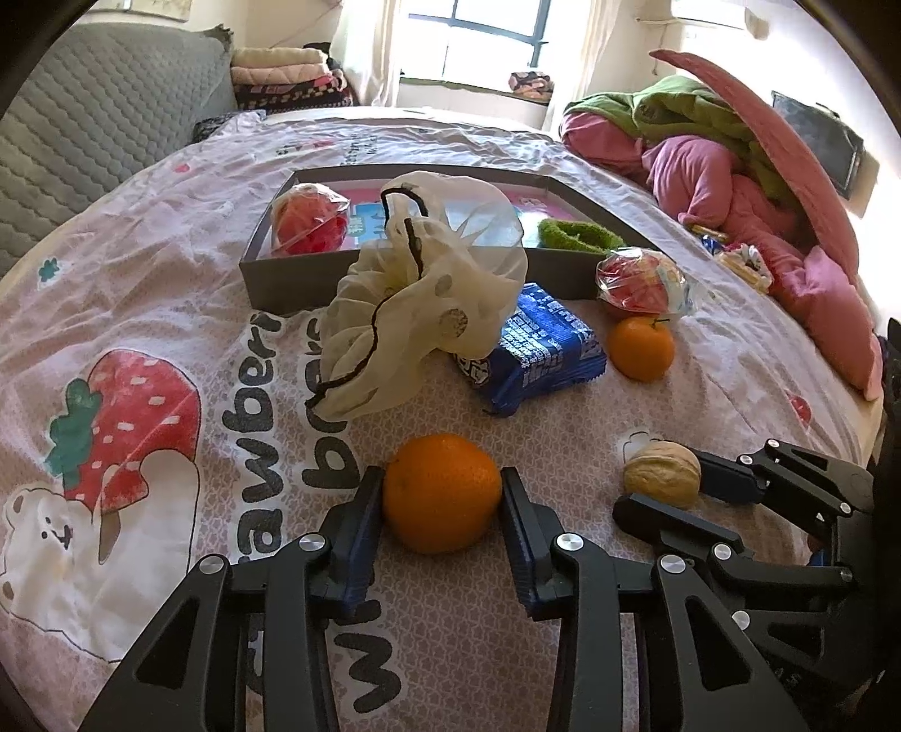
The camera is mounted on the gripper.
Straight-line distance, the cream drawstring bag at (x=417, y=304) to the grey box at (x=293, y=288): ten centimetres.
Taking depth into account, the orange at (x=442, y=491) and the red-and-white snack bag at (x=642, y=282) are sixteen centimetres apart.
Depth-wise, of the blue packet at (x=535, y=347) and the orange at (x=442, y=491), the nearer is the orange.
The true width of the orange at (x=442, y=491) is four centimetres.
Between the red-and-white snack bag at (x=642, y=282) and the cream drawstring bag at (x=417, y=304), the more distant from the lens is the red-and-white snack bag.
